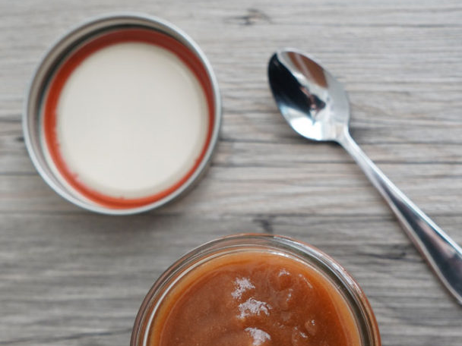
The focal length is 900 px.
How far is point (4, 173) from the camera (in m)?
0.375
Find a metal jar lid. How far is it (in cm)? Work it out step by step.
Position in the image: (53, 74)
Edges: (55, 189), (171, 26)
Size in the image = sqrt((171 - 55)**2 + (189 - 26)**2) = 200 px
Real size ~ 8.1 cm
Distance from the camera = focal length * real size / size in the image = 900 * 8.1 / 200 = 36.5 cm
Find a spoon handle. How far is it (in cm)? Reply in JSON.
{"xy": [425, 235], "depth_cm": 35.8}
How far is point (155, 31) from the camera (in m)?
0.366
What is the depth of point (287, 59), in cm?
36.2
